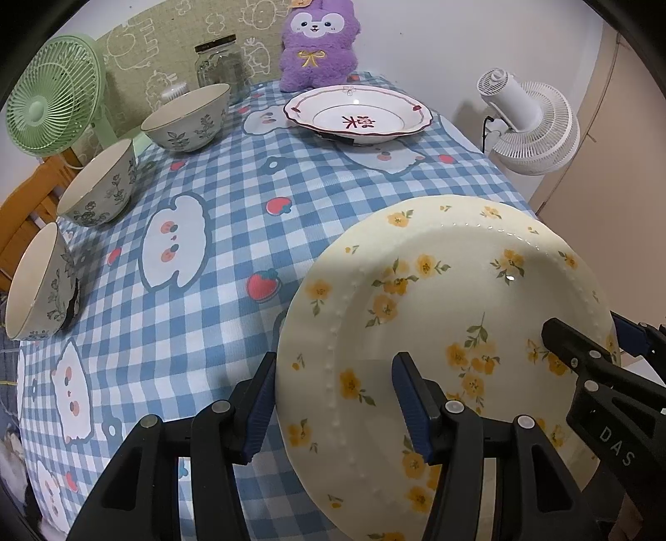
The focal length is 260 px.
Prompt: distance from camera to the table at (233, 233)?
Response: Roughly 19.3 cm.

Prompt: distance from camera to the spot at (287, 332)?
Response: Roughly 11.3 cm.

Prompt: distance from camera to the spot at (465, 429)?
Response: Roughly 6.2 cm.

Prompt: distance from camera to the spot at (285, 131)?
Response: Roughly 26.5 cm.

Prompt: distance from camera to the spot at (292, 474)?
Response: Roughly 11.5 cm.

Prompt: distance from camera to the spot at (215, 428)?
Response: Roughly 6.4 cm.

